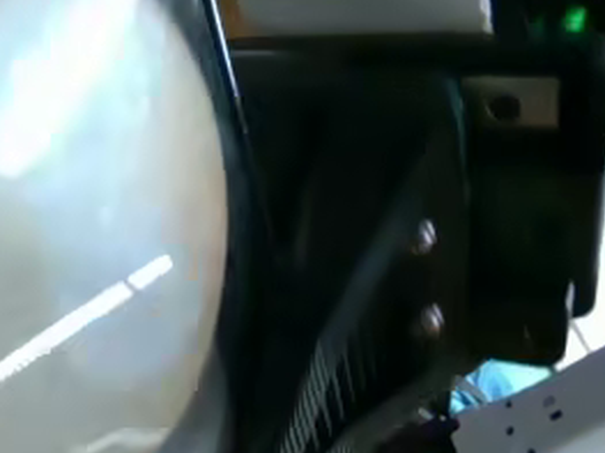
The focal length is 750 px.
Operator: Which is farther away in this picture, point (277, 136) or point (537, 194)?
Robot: point (537, 194)
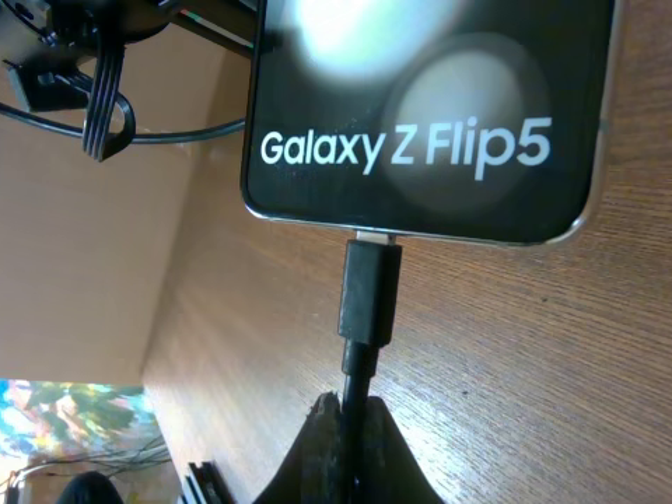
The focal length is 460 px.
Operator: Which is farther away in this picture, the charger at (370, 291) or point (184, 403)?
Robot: point (184, 403)
